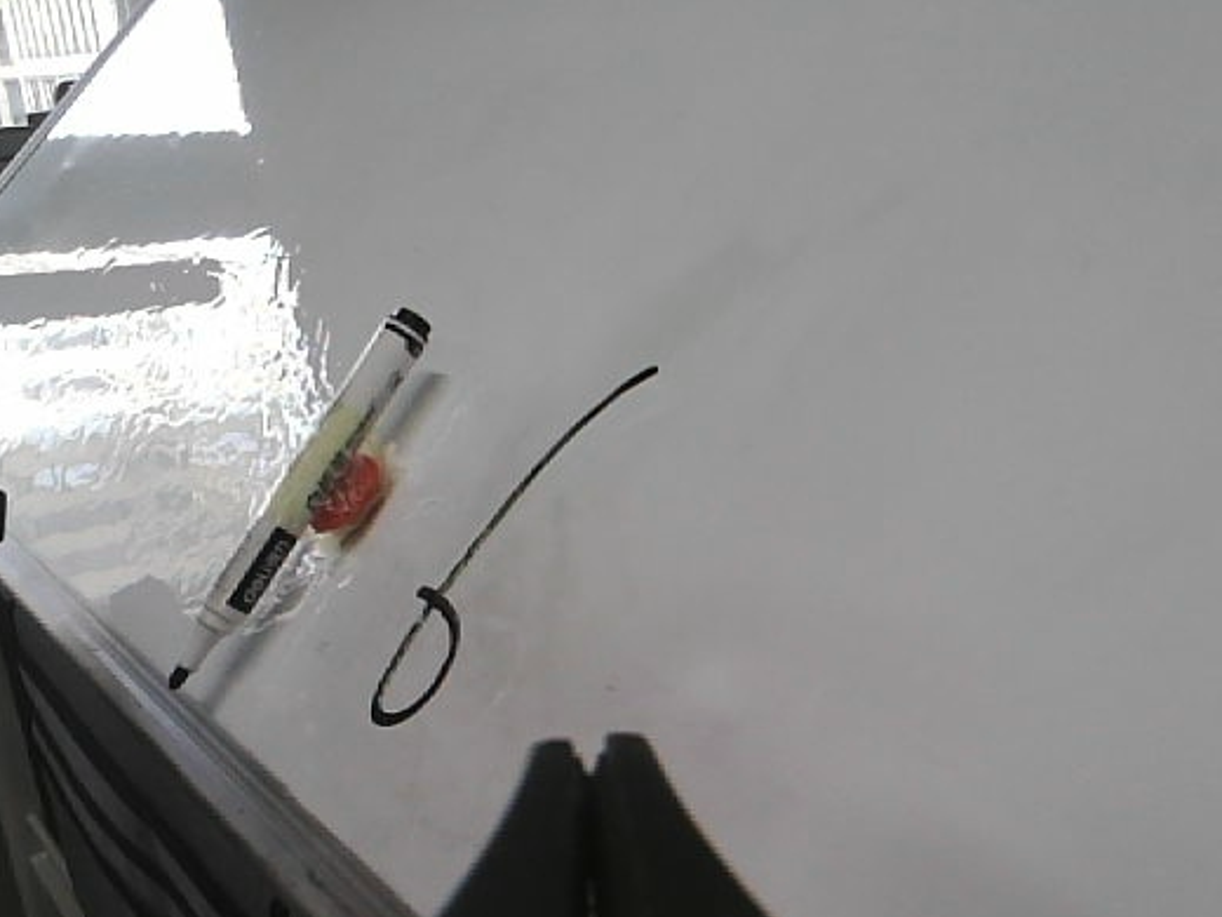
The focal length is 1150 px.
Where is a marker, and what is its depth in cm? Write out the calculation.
Pixel: (398, 344)
Opposite edges: (177, 687), (414, 316)
Span in pixels = sqrt((414 - 177)^2 + (687 - 316)^2) = 440 px
Physical span: about 13.9 cm
Distance from the camera = focal length * physical span / span in pixels = 1150 * 13.9 / 440 = 36.3 cm
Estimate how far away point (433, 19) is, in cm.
55.0
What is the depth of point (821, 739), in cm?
24.0
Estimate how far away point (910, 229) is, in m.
0.30
